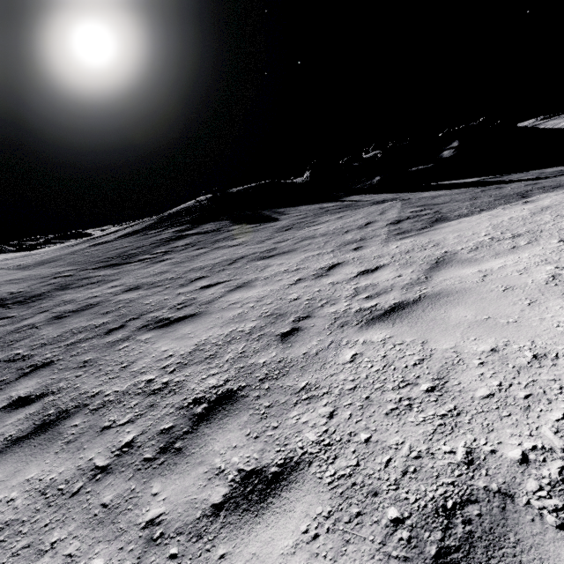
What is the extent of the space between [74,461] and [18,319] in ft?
25.0

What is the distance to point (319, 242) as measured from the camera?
8.85m

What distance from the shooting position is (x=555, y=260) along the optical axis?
3.24 metres

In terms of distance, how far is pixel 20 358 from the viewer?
543cm

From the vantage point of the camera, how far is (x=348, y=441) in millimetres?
1997

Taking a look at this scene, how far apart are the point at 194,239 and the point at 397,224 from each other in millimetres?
10543

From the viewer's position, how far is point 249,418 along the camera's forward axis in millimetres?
2576

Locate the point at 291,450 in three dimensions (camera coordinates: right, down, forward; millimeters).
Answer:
(70, 1268, 2119)

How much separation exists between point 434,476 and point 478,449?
0.30 m

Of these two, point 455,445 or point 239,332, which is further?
point 239,332

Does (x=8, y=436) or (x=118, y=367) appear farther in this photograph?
(x=118, y=367)

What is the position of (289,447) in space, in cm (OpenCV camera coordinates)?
(6, 126, 216)

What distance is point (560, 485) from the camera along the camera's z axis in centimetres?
133

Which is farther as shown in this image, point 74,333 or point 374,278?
point 74,333

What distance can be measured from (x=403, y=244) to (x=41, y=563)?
671 cm

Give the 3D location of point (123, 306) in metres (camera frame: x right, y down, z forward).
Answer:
(-4.03, 0.62, 7.18)

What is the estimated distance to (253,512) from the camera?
5.88 ft

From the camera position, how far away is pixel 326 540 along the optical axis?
150 cm

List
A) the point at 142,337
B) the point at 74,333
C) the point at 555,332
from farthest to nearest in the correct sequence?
the point at 74,333 > the point at 142,337 > the point at 555,332

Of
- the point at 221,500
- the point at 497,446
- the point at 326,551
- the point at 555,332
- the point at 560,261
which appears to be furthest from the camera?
the point at 560,261

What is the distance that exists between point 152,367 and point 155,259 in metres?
9.49

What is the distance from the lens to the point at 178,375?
11.7 feet

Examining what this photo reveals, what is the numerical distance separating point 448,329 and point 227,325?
316 centimetres
